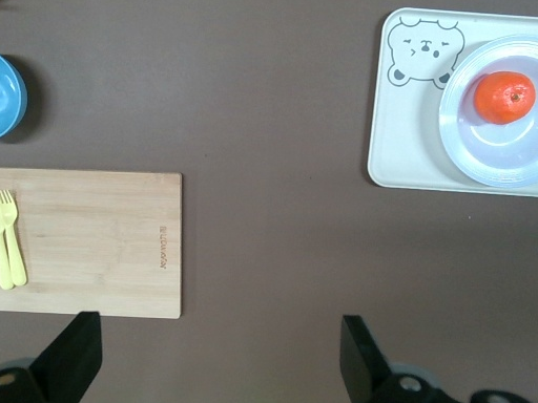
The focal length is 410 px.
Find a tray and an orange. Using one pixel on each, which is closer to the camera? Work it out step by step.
Tray: pixel (408, 157), depth ≈ 63.0 cm
Orange: pixel (507, 92), depth ≈ 56.1 cm
Comparison: 56.1 < 63.0
Answer: orange
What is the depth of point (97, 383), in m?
0.695
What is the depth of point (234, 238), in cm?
65.5
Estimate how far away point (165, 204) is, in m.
0.635
